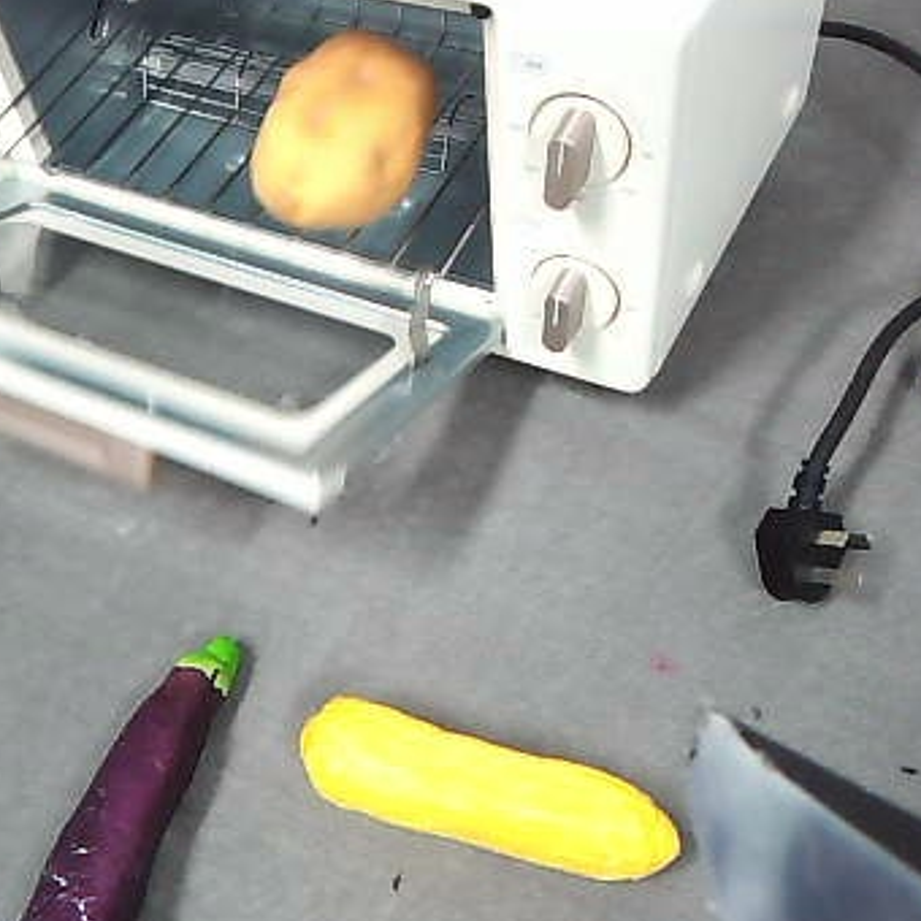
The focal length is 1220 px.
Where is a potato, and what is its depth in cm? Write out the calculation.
Location: (350, 125)
Endpoints: (304, 229), (386, 38)
Span in pixels = √((386 − 304)² + (229 − 38)²) = 208 px
True span ≈ 8.3 cm
Distance from the camera = focal length × true span / span in pixels = 1220 × 8.3 / 208 = 48.7 cm
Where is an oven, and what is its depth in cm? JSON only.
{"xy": [670, 17], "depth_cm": 37.9}
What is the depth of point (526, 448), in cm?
54.2
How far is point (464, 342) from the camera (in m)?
0.524
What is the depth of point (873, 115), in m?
0.629
